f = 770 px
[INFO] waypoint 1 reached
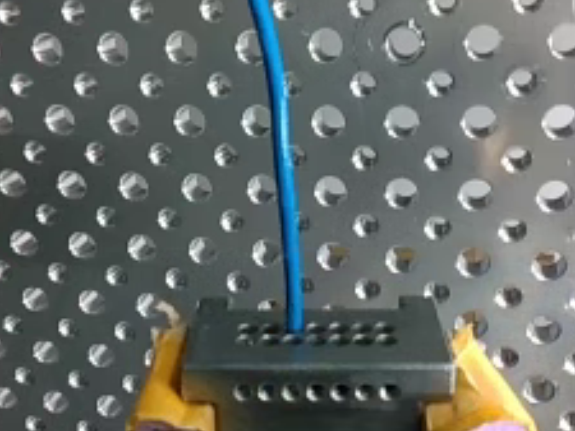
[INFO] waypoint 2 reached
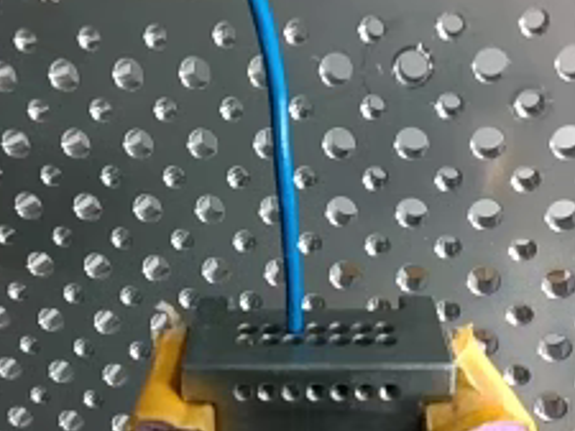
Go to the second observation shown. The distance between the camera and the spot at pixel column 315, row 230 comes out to 0.224m.
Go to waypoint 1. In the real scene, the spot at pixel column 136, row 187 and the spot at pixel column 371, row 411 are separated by 0.138m, point to point.
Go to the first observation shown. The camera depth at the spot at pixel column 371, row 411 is 0.114m.
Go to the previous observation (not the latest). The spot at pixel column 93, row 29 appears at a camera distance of 0.217m.
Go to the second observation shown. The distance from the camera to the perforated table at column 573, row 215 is 0.205m.
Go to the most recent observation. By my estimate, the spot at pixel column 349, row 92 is 0.208m from the camera.
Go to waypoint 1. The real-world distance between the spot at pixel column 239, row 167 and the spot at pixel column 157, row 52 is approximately 0.039m.
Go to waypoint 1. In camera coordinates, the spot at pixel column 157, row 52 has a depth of 0.215m.
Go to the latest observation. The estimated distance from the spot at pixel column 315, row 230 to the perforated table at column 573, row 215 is 0.071m.
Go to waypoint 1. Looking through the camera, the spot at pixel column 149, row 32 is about 0.213m away.
